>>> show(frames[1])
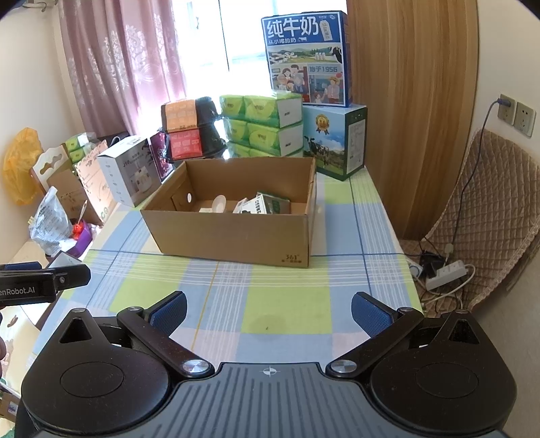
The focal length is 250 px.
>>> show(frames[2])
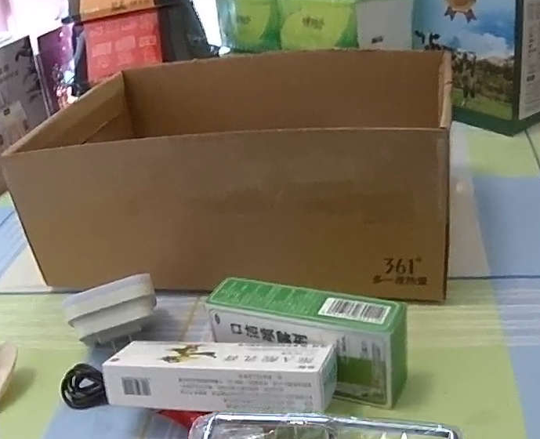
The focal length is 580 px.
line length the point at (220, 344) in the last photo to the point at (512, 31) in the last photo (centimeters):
48.0
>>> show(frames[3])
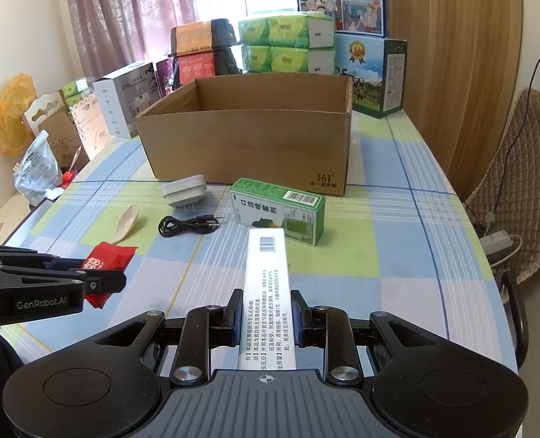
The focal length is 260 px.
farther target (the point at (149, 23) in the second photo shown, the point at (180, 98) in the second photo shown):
point at (149, 23) in the second photo shown
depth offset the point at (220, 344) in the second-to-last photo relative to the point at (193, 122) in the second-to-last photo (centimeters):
-28.4
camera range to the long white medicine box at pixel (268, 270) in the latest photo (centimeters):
13.8
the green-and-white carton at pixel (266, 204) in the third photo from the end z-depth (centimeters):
52.3
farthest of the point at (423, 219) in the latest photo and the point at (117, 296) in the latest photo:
point at (423, 219) in the latest photo
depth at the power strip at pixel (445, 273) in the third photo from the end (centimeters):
68.4
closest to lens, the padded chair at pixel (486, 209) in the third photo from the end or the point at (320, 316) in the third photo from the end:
point at (320, 316) in the third photo from the end
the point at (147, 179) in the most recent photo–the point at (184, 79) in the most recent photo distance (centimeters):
33.5
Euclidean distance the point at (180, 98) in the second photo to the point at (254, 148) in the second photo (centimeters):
25.8
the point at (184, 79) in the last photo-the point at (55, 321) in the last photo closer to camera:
point at (55, 321) in the last photo
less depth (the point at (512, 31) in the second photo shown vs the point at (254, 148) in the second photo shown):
point at (254, 148) in the second photo shown
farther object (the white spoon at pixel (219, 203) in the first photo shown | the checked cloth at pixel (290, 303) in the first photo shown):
white spoon
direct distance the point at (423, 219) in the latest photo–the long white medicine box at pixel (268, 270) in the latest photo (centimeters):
29.7
